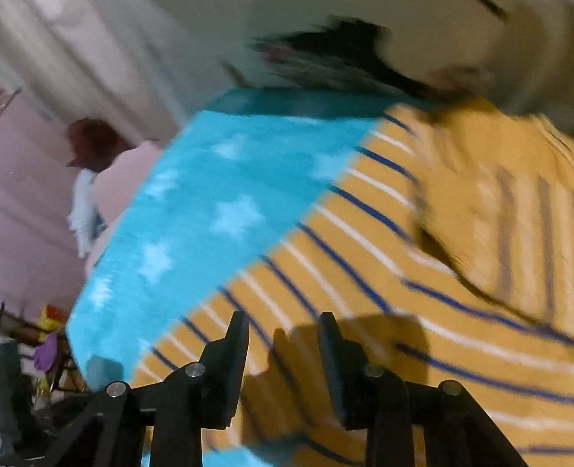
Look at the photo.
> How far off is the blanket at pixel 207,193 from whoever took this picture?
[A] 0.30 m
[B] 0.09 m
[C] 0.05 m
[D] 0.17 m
A
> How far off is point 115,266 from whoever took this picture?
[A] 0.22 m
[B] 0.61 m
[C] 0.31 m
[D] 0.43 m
C
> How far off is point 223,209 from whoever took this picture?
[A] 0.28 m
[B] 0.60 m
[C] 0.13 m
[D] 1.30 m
A
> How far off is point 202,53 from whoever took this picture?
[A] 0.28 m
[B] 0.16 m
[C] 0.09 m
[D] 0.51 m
A
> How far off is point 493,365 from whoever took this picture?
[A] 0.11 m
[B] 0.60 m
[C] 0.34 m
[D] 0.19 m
A
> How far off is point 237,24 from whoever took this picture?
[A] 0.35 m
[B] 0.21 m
B
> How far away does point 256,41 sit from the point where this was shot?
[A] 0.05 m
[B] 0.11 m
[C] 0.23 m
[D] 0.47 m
C
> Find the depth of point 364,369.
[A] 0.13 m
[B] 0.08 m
B
